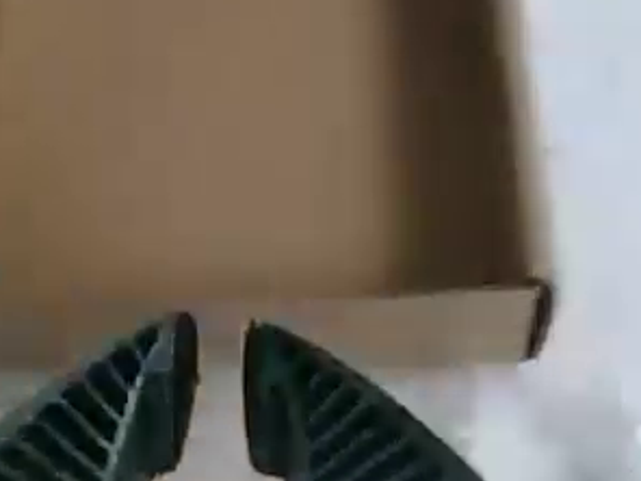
does the spot at <637, 280> sit closer to the lens than the spot at <269, 345> does -> No.
how far apart the spot at <395, 265> and the spot at <269, 345>
Measure in cm. -> 13.9 centimeters.
The spot at <55, 237> — depth in cm? -> 28.1 centimeters.
camera to the spot at <291, 180> distance pls
Measure in cm. -> 28.3 centimeters.
dist the spot at <55, 237> to the spot at <637, 280> in cm? -> 16.2 centimeters.
does the spot at <395, 265> sit further than 40 centimeters away from the lens -> No.
